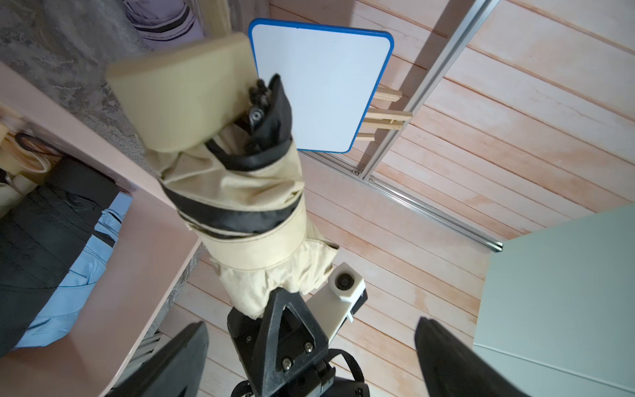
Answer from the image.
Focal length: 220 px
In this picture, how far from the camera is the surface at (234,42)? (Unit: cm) about 7.5 cm
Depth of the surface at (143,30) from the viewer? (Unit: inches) about 9.3 in
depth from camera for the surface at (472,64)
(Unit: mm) about 428 mm
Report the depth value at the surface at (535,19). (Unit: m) about 0.347 m
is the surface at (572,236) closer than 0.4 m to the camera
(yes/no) no
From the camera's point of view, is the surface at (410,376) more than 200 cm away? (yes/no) no
